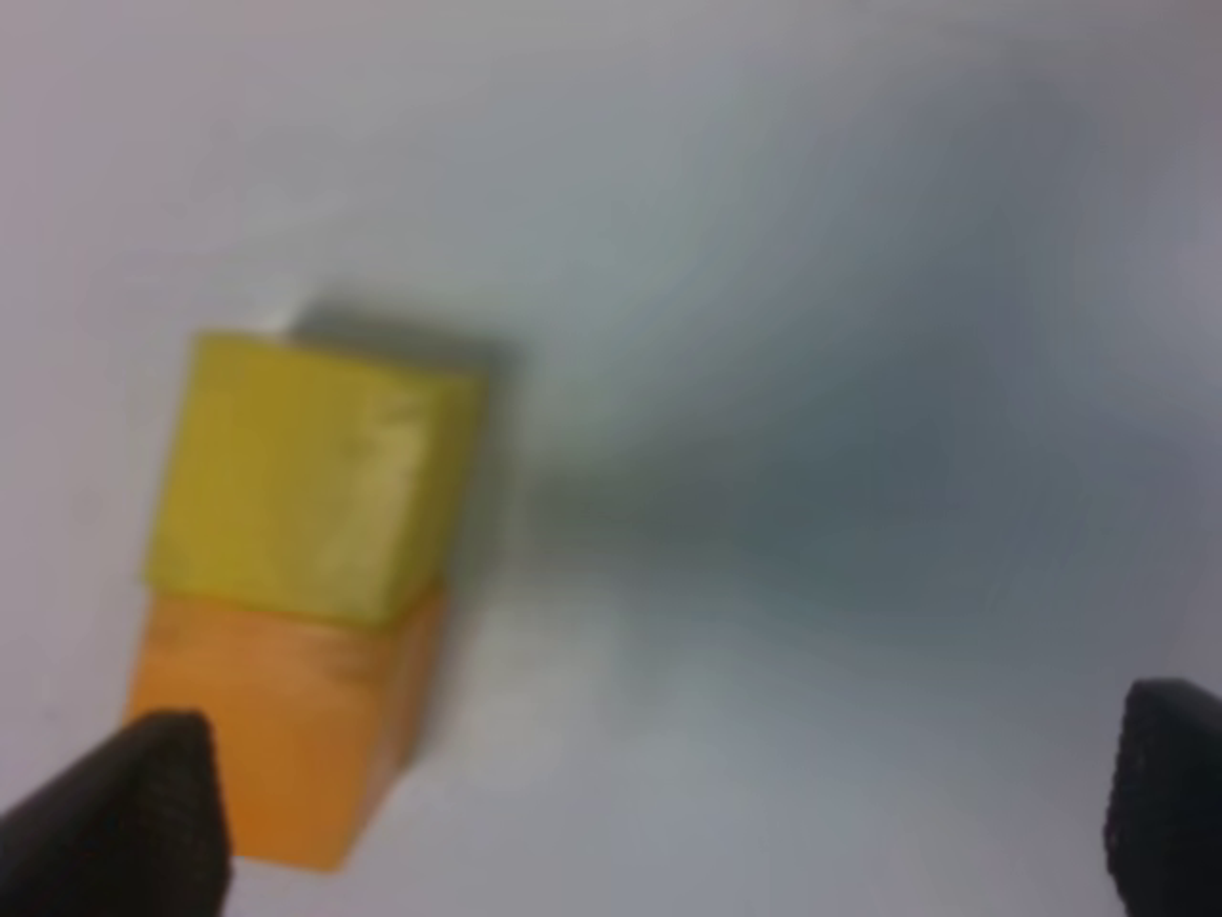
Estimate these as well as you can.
the yellow block seen at [316, 478] breadth (cm) = 4.9
